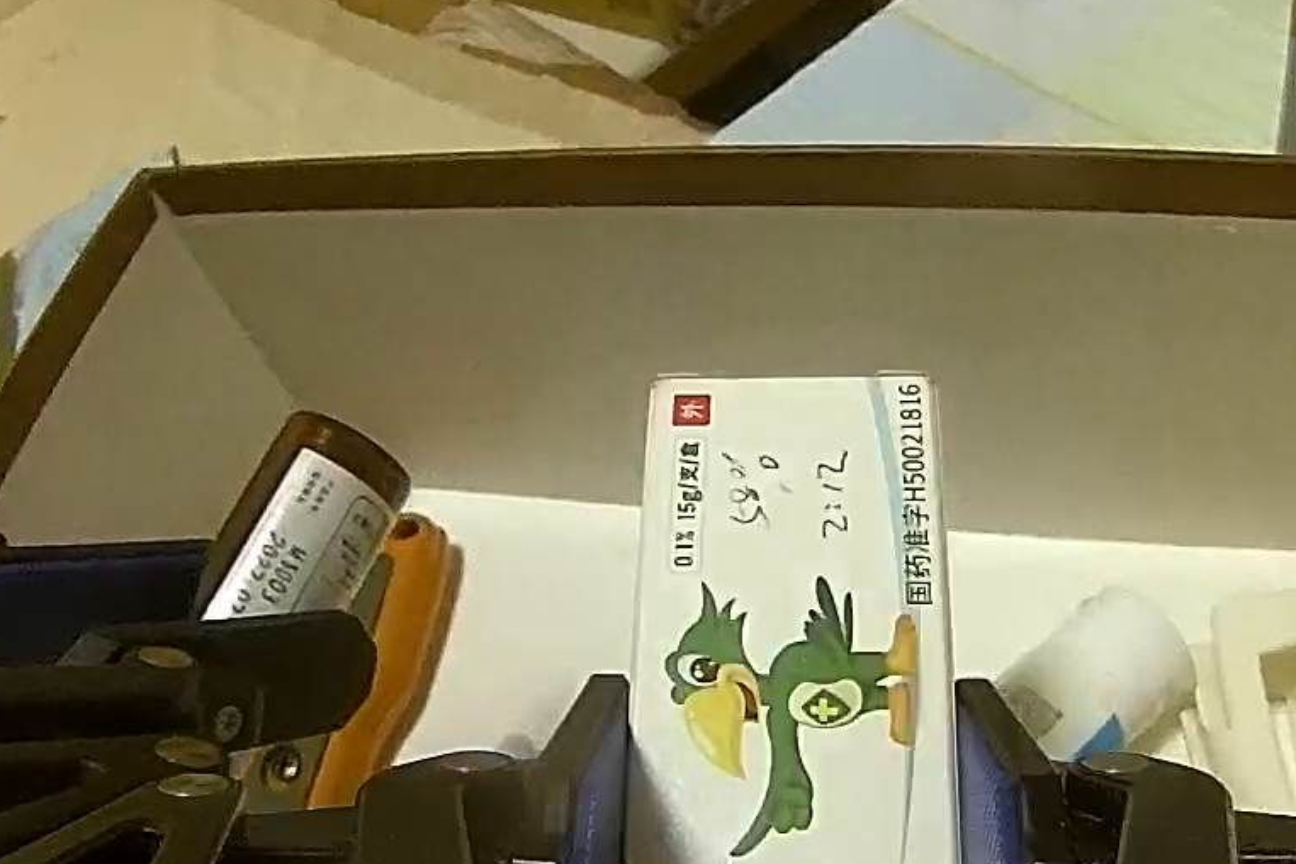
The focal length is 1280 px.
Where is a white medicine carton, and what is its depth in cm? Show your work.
Pixel: (788, 796)
Edge pixels: (631, 718), (952, 718)
Size in the image = 952 - 631 = 321 px
True size ≈ 3.4 cm
Distance from the camera = focal length * true size / size in the image = 1280 * 3.4 / 321 = 13.6 cm
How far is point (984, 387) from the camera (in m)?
0.244
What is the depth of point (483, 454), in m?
0.305
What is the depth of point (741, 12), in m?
1.054
